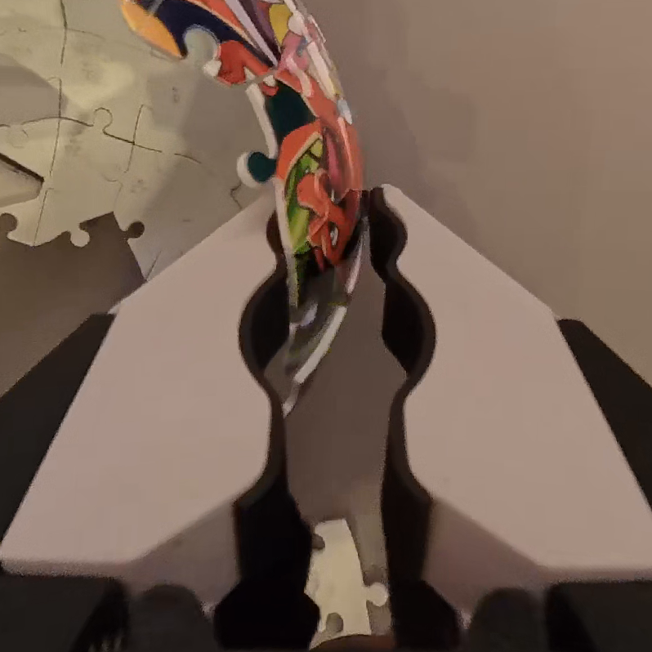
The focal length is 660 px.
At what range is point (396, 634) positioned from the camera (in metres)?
0.19

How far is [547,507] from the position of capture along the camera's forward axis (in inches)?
2.79

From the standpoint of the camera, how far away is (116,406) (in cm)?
8.2

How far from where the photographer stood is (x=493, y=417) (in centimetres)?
8.1

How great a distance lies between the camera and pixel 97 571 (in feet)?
0.22

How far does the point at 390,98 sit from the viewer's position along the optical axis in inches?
7.45

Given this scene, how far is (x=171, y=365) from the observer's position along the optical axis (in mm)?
88
